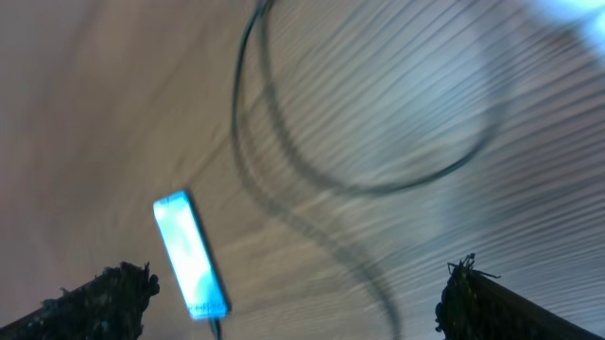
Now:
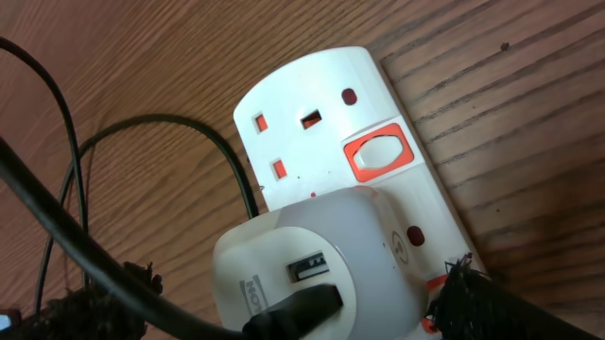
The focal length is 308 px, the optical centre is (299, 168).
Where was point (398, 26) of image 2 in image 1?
out of view
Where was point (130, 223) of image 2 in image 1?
[325, 56]
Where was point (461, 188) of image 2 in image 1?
out of view
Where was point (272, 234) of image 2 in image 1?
out of view
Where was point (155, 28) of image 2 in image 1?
out of view
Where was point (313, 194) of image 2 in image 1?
out of view
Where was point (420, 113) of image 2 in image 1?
out of view
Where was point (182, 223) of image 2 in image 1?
[391, 31]
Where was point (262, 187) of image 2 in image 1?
out of view
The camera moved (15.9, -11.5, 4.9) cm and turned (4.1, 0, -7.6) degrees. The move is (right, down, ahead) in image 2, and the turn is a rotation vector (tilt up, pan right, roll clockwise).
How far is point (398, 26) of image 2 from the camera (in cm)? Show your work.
In image 1: out of view, so can't triangulate
Depth ~ 12.7 cm
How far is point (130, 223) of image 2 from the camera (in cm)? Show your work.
In image 1: (325, 56)
Lens distortion: small
Without the rotation = (325, 56) rotated by (-4.1, 0, 7.6) degrees = (337, 85)
Shift in x = 337 - 130 = 207 px
Pixels from centre = 337 - 299 = 38 px
Depth = (focal length * move right - pixels from centre * move ahead) / shift = (308 * 15.9 - 38 * 4.9) / 207 = (4897.2 - 186.2) / 207 = 4711 / 207 = 22.8 cm
